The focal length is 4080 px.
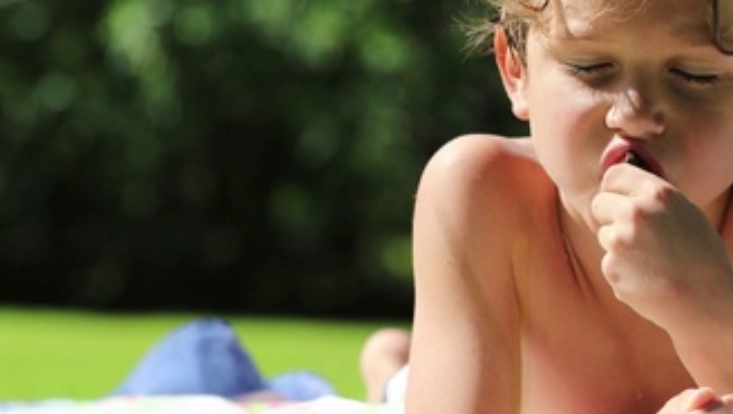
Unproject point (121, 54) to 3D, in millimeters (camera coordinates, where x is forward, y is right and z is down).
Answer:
(21696, -1301, -808)

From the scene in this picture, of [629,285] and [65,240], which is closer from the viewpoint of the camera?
[629,285]

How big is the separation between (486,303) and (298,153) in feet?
55.5

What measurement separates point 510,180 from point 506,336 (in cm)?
29

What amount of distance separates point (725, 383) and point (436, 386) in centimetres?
46

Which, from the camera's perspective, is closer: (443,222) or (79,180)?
(443,222)

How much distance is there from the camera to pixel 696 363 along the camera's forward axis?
5593 mm

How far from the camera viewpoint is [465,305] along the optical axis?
5.97 metres

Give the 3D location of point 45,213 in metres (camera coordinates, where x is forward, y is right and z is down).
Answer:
(23.77, -1.87, 0.04)

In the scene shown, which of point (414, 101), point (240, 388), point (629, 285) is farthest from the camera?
point (414, 101)

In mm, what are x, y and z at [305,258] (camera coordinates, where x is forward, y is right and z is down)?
(23844, -359, 300)

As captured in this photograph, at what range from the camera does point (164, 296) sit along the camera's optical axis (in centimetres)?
2392

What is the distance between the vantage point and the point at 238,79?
22.1 meters

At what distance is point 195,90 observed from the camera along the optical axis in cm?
2227

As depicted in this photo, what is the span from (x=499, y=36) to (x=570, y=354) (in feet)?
1.69

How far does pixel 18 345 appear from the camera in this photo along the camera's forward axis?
647 inches

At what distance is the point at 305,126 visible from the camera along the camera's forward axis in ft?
72.2

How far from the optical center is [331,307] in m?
24.0

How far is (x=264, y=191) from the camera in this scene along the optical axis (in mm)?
23653

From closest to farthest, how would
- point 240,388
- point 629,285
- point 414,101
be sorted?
point 629,285, point 240,388, point 414,101

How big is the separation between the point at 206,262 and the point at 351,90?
2.41 metres

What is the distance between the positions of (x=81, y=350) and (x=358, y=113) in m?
5.91

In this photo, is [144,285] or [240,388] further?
[144,285]
